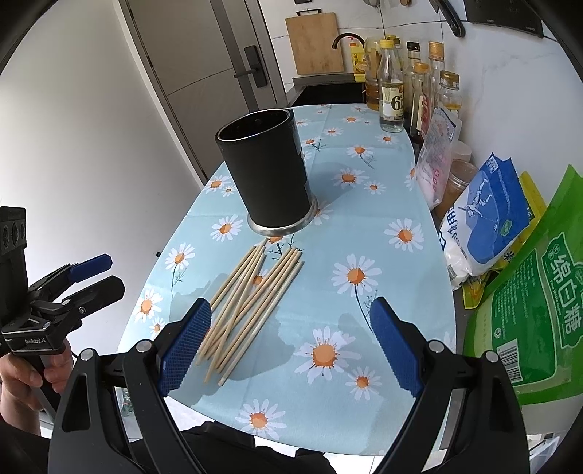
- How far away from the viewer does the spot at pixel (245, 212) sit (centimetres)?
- 39.5 cm.
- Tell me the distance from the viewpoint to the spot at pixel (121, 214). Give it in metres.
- 1.121 m.
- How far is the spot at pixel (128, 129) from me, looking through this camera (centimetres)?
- 105.6 cm.
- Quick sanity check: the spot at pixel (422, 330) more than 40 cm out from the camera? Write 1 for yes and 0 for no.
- 0
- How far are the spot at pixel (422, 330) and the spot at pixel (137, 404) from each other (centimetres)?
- 25.7 cm.
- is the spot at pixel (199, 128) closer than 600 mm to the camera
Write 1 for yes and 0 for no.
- 0
